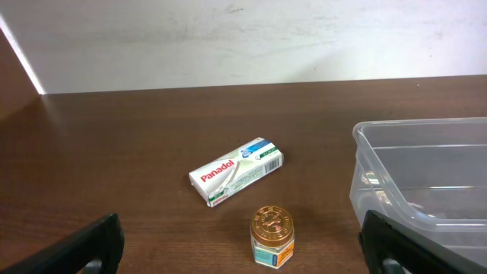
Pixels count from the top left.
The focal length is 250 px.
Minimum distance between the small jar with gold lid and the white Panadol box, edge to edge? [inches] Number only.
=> 3
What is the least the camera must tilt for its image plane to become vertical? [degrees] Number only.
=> 34
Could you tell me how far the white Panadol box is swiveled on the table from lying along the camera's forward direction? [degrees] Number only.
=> 56
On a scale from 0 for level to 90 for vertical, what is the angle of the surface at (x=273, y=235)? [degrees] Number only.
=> 20
